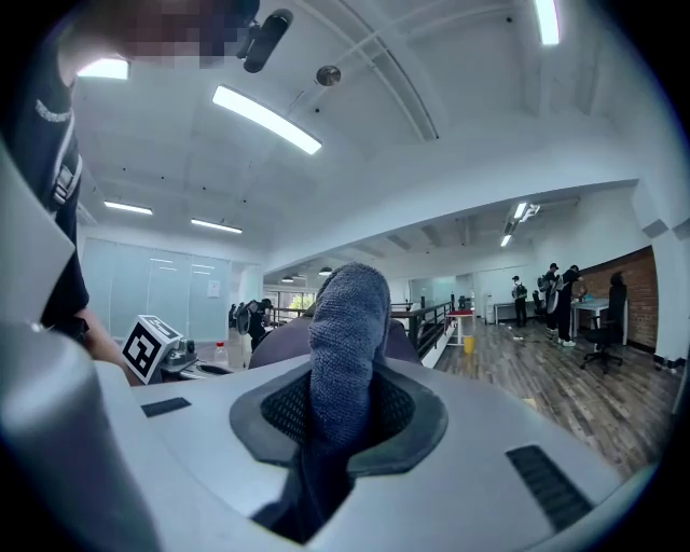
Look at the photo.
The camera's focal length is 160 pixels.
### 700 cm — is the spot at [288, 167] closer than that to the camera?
Yes

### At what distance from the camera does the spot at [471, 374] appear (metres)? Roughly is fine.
1.75 m

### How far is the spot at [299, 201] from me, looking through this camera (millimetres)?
3839 mm

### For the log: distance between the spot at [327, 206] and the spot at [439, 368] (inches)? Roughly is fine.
145 in

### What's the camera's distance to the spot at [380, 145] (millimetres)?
2266 mm

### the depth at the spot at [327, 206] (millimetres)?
3288 mm

